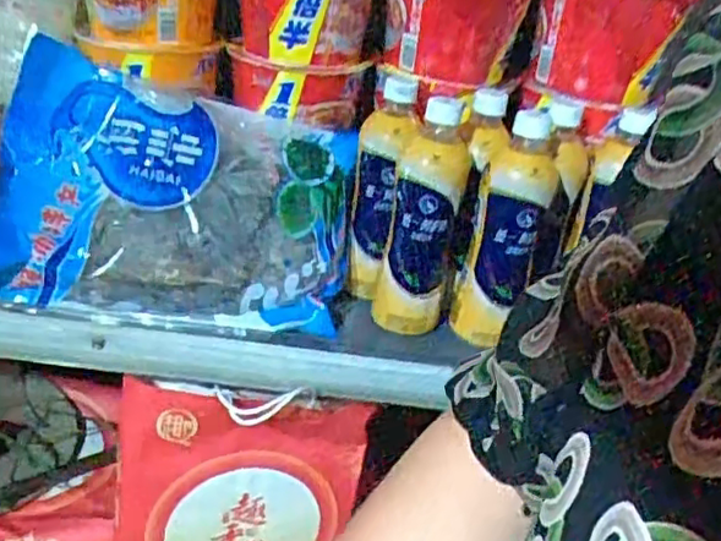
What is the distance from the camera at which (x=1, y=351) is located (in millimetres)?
615

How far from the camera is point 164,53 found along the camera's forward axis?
613mm

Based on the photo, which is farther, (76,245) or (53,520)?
(53,520)

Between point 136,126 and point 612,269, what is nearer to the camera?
point 612,269

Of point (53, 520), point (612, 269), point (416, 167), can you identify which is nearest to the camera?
point (612, 269)

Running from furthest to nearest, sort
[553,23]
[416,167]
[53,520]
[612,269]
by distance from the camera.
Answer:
[53,520]
[553,23]
[416,167]
[612,269]

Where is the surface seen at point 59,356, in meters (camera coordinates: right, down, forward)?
(-0.254, 0.073, 0.627)

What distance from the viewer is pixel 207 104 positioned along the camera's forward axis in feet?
2.040

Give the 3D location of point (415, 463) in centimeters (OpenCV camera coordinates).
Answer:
(2.8, 10.0, 39.3)

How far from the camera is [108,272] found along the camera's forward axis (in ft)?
1.998

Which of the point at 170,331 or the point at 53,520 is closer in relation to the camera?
the point at 170,331

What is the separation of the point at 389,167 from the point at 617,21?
22.7cm

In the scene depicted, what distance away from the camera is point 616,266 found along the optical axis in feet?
0.871

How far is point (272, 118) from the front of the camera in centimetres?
66.6

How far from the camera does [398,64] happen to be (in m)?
0.713

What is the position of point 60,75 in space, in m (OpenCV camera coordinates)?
(-0.236, -0.154, 0.584)

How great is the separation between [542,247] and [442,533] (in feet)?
1.101

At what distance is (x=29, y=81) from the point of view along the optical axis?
1.912 ft

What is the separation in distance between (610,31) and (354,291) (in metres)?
0.317

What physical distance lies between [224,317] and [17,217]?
0.184m

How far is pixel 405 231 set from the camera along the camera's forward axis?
628mm

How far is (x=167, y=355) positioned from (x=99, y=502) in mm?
307

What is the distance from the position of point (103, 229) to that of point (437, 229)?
275 mm
